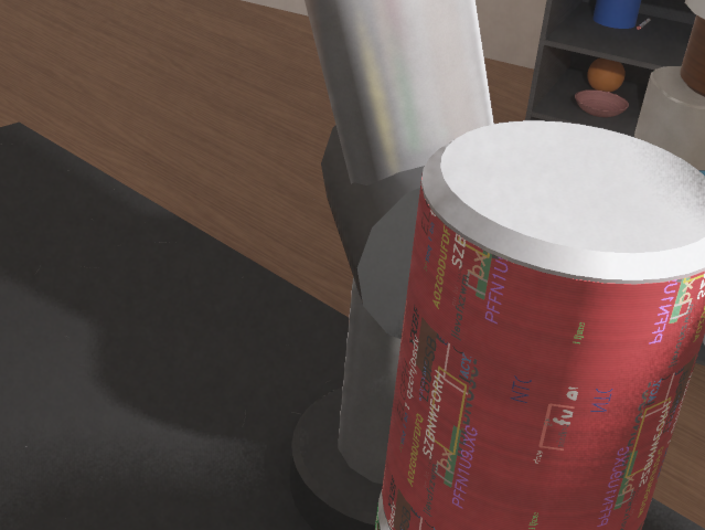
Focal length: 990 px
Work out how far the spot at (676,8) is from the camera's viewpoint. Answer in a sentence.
The spot at (676,8) lies at roughly 2037 mm from the camera.
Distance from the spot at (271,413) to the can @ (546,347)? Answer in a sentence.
The straight-line distance between the can @ (546,347) and the spot at (271,413) is 455 mm.
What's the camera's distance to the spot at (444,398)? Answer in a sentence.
Judging by eye, the spot at (444,398) is 234 mm from the camera.
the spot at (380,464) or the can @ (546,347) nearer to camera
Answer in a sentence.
Of the spot at (380,464) and the can @ (546,347), the camera is closer to the can @ (546,347).
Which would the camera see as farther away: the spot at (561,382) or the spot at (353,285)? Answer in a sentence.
As for the spot at (561,382) and the spot at (353,285), the farther away is the spot at (353,285).
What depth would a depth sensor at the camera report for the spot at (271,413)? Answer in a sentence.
The camera sees the spot at (271,413) at a depth of 649 mm.
